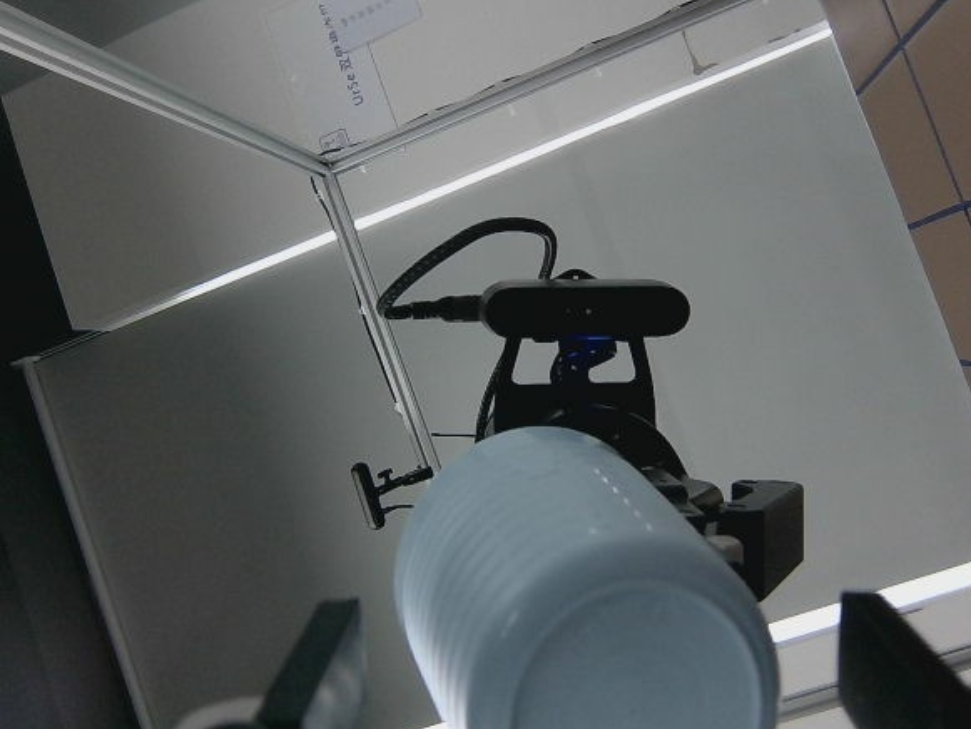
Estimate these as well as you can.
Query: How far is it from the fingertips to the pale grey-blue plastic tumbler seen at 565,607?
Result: The pale grey-blue plastic tumbler seen at 565,607 is located 1.8 centimeters from the end effector's fingertips.
